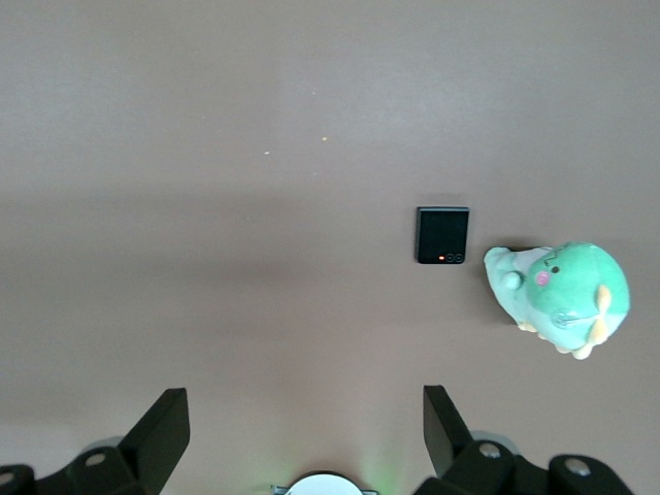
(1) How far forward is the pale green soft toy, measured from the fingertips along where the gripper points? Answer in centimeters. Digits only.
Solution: 27
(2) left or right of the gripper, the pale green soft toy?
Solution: right
